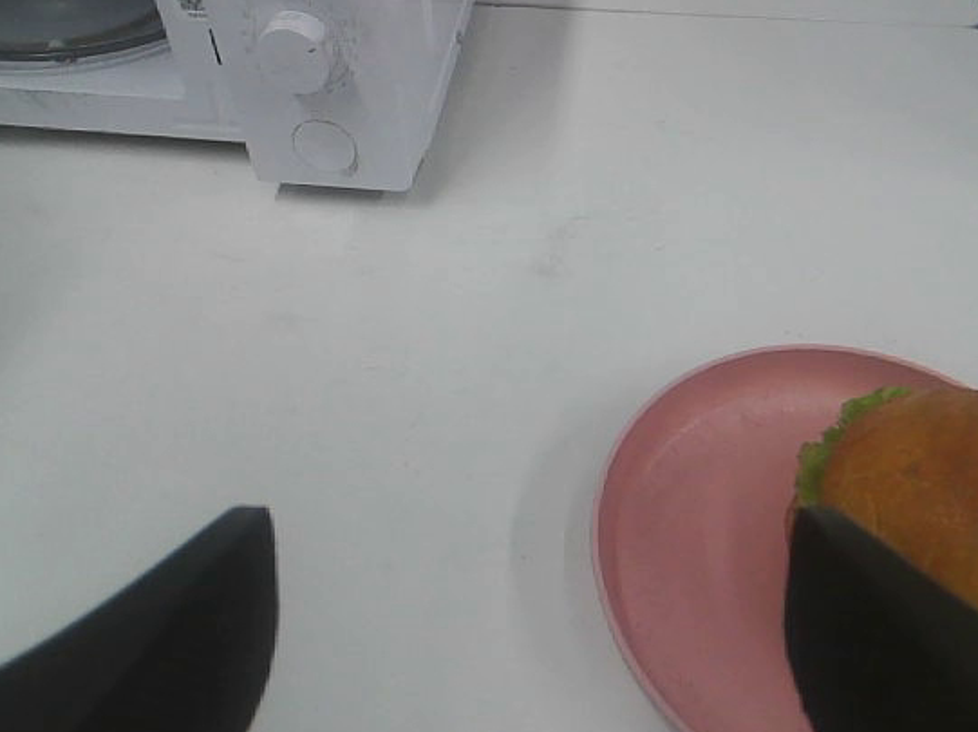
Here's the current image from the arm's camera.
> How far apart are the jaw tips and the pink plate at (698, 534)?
Roughly 272 mm.
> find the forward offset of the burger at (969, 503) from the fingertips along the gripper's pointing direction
Roughly 143 mm.
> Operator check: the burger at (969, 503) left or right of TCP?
Right.
